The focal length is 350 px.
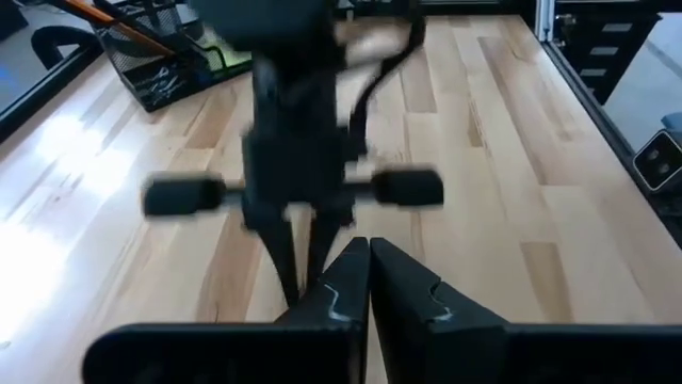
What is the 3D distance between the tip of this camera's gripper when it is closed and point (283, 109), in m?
0.108

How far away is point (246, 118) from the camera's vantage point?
0.447 metres

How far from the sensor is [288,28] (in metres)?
0.149

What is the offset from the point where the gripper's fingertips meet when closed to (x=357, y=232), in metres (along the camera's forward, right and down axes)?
(0.213, 0.003, 0.016)

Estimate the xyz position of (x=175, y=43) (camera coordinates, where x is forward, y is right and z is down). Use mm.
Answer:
(484, -237, -214)

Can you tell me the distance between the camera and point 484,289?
0.918 ft

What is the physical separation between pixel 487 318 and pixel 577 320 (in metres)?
0.262

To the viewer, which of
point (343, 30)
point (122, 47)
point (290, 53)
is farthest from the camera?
point (343, 30)

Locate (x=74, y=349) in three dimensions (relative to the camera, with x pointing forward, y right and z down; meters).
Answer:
(0.259, -0.204, 0.117)

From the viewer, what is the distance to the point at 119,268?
0.305 meters

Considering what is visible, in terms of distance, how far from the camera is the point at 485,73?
49.9cm

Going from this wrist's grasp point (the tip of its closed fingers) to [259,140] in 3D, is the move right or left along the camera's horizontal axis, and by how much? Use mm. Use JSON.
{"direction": "left", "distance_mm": 56}

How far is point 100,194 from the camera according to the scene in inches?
14.43

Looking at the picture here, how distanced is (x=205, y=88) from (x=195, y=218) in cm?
24.4

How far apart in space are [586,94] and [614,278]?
0.283 m

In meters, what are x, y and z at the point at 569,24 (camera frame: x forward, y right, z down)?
(0.626, 0.416, -0.313)

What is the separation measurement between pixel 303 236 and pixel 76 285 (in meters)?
0.200

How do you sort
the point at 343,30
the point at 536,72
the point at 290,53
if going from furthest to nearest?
the point at 343,30 > the point at 536,72 > the point at 290,53

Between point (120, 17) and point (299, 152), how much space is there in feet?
1.344

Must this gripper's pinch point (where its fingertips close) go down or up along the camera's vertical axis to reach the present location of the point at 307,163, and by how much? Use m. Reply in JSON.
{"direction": "up", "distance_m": 0.036}

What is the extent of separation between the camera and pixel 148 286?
292 millimetres

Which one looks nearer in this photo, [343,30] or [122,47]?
[122,47]

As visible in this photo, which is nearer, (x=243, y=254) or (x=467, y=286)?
(x=467, y=286)

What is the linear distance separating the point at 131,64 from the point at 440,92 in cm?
42.4

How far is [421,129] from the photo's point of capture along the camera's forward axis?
418 millimetres

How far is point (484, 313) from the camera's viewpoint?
0.204ft

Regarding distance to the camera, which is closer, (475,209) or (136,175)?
(475,209)
